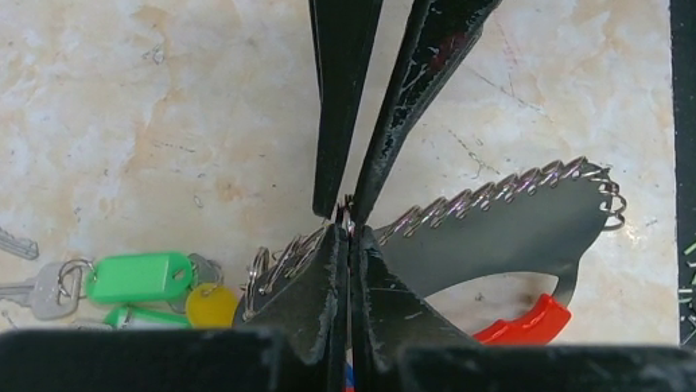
Panning which way, right or left, would carry the yellow key at [212, 303] out of view before it ever reaches the centre?
right

To move the yellow key at [212, 303] farther from the middle of the picture, which way would it have to go, right or left?
left

